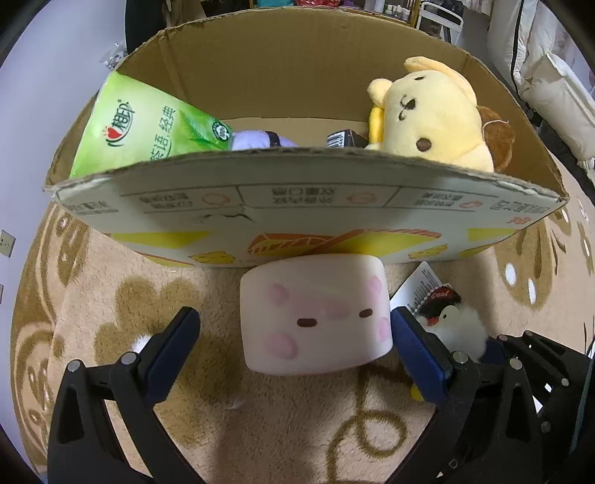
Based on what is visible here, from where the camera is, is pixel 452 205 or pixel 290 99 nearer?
pixel 452 205

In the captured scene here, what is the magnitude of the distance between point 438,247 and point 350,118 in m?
0.15

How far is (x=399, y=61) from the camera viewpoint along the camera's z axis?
124 millimetres

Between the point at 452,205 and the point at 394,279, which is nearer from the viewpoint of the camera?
the point at 452,205

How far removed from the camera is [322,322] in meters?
0.09

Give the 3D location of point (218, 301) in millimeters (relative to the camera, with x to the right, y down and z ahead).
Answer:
(-48, 37, 139)

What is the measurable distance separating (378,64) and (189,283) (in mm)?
216

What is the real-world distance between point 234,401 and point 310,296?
0.09 metres

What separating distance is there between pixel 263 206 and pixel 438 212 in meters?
0.06

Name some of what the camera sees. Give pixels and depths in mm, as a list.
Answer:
- rug (133, 310): 132 mm
- green pack (141, 126): 64 mm
- yellow dog plush (431, 119): 76 mm
- pink marshmallow plush (314, 316): 88 mm
- cardboard box (297, 207): 66 mm

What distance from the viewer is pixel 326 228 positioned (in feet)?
0.27

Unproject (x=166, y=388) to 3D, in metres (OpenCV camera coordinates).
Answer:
(-0.049, 0.056, 0.065)

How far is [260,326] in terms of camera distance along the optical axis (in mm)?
92

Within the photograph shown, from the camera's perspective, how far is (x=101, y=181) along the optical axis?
0.141 feet

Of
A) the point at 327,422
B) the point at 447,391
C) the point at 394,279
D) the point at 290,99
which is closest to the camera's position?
the point at 447,391

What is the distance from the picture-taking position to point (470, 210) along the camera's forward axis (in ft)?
0.22

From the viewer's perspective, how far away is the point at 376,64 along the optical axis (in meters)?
0.13

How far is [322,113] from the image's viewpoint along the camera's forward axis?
188 millimetres
